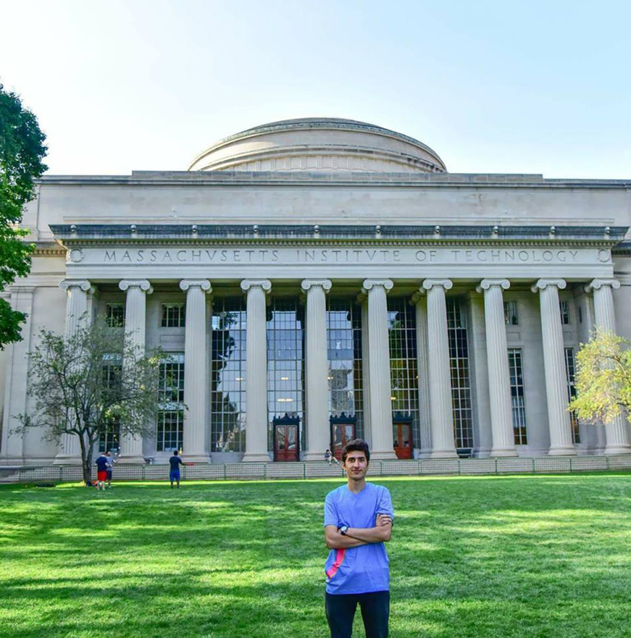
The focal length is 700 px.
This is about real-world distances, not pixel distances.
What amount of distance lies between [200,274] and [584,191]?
2860 centimetres

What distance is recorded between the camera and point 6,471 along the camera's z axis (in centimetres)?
4016

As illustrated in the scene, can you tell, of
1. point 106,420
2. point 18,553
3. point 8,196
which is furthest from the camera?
point 106,420

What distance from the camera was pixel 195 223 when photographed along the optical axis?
47.8 m

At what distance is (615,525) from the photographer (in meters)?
16.9

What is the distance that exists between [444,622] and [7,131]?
25464mm

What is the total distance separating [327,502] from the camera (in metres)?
6.38

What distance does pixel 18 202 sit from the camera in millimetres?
29406

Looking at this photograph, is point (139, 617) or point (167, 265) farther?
point (167, 265)

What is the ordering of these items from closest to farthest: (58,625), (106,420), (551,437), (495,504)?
(58,625), (495,504), (106,420), (551,437)

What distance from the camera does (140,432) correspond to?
34781mm

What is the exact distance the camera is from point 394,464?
38.0 m

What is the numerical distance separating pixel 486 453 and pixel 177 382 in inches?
813

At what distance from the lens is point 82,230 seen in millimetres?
43969

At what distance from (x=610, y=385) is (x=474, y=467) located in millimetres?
8312

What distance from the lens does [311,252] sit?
45.2 metres

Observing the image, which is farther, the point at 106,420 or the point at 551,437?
the point at 551,437

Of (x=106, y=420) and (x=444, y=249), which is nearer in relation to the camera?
(x=106, y=420)

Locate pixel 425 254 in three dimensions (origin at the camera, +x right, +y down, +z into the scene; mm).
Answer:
(7154, -4207, 45594)

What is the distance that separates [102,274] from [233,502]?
26319 mm

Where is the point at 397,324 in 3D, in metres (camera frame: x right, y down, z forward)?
(5.72, 0.39, 48.69)

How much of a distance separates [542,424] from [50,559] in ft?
126

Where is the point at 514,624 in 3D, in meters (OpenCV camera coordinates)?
(2.65, 4.07, 9.36)
